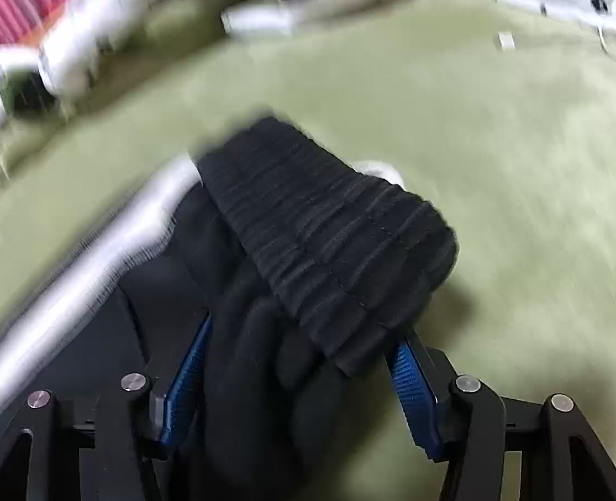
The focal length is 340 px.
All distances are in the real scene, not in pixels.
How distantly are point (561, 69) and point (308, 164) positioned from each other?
0.840 ft

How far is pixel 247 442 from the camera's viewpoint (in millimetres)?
103

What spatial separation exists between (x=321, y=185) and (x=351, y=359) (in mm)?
65

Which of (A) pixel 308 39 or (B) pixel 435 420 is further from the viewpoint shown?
(A) pixel 308 39

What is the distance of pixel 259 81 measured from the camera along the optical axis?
1.108ft

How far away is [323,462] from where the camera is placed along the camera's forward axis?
119 mm

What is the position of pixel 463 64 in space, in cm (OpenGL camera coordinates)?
(13.8, 16.0, -24.3)

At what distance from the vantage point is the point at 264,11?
418mm

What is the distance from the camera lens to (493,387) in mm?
115

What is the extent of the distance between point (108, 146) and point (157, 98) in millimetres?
106

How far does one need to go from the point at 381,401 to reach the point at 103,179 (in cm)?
37.5

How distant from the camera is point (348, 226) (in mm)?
113

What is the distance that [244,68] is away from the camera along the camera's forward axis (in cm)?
38.0

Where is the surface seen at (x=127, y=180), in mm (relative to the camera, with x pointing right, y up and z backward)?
(-188, 71, -315)

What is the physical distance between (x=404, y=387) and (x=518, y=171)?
145mm

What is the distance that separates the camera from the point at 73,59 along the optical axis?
40.1 cm

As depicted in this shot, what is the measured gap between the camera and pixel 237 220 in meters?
0.127

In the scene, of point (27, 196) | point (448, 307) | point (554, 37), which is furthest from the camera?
point (27, 196)

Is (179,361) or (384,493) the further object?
(384,493)

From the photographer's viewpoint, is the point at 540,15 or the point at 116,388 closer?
the point at 116,388

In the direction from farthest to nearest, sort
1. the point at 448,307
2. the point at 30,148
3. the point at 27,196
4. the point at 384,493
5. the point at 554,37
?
the point at 30,148
the point at 27,196
the point at 554,37
the point at 448,307
the point at 384,493

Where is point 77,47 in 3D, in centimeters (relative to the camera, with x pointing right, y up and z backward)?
(-38.0, 32.6, -38.9)

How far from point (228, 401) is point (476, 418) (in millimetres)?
79
